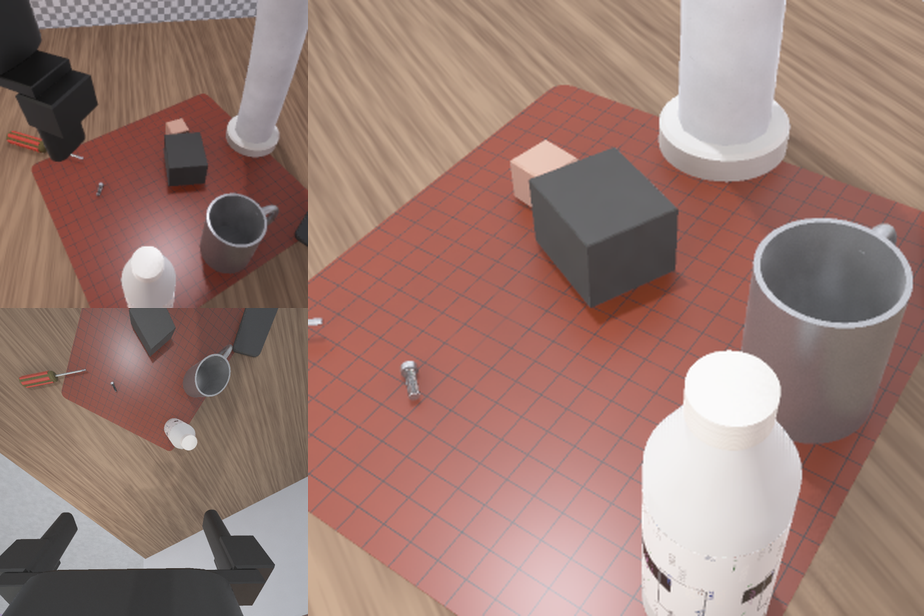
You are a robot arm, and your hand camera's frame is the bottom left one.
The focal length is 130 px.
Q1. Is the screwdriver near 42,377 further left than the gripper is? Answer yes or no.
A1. yes

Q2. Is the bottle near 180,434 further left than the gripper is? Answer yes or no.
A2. no

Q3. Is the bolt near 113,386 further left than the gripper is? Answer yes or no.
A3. yes

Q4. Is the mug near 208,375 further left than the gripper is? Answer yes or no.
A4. no

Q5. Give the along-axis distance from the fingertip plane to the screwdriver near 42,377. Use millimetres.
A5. Estimated 260 millimetres.

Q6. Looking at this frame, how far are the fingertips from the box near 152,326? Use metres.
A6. Approximately 0.336 metres.

